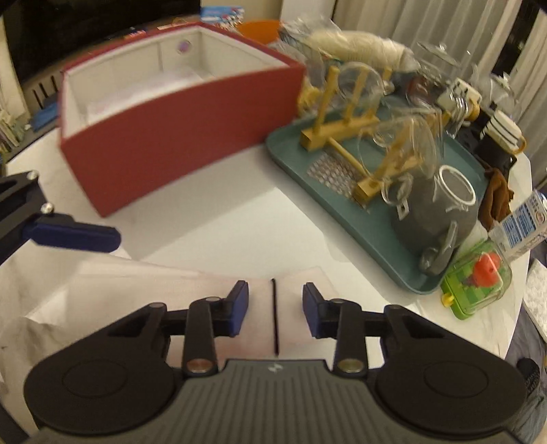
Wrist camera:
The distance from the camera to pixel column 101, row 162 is 17.5 cm.
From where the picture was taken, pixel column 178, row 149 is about 22.9 cm away.
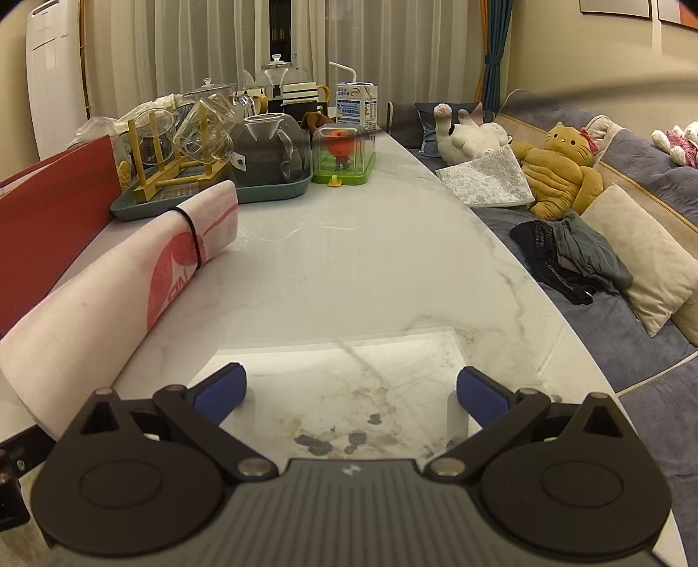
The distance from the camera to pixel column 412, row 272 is 23.6 cm.
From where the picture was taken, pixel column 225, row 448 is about 6.2 cm away.
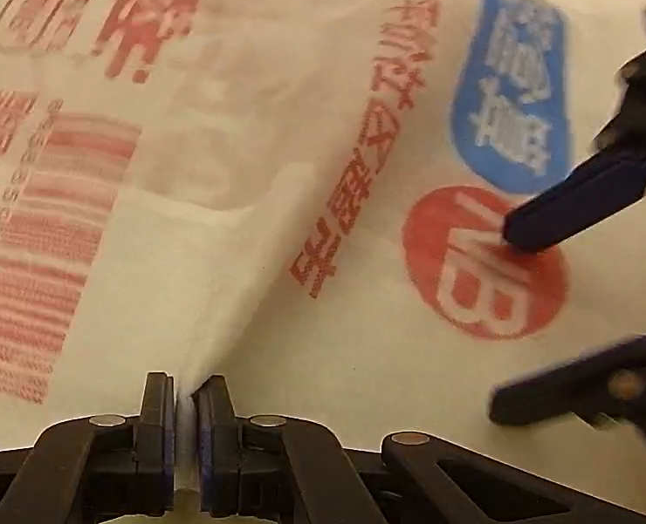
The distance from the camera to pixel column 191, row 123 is 22.1 cm.
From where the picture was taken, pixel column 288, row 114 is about 22.6 cm away.
